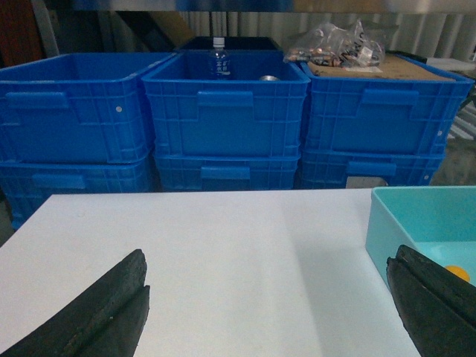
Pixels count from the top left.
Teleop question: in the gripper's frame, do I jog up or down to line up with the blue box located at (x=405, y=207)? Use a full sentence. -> To aim directly at the blue box located at (x=405, y=207), the end effector must shift, in its own frame, down.
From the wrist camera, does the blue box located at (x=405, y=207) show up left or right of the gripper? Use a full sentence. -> To line up with the blue box located at (x=405, y=207), the gripper must shift right.
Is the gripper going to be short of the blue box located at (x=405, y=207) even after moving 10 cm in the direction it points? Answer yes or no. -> Yes.
